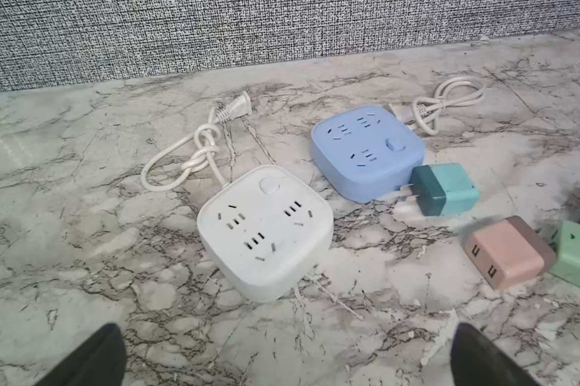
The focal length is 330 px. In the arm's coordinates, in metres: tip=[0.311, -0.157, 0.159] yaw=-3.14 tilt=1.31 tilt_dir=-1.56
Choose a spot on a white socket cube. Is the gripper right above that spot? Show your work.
White socket cube: pixel (264, 233)
Where the gripper would land: below the image
Error right in the image ≈ -0.016 m
Error up in the image ≈ 0.125 m
Image right, in the arm's axes = (cos(yaw), sin(yaw)) = (cos(-3.14), sin(-3.14)) = (-1.000, -0.002)
Image up, in the arm's axes = (-sin(yaw), cos(yaw)) = (0.002, -1.000)
Move = error right · image right + error up · image up = -0.016 · (-1.000, -0.002) + 0.125 · (0.002, -1.000) = (0.016, -0.125) m
Target = tip + move = (0.311, -0.157) + (0.016, -0.125) = (0.327, -0.282) m
Distance to move = √(0.016² + (-0.125)²) = 0.126 m
Lined up (within 0.02 m)? 0.126 ≥ 0.02, so no
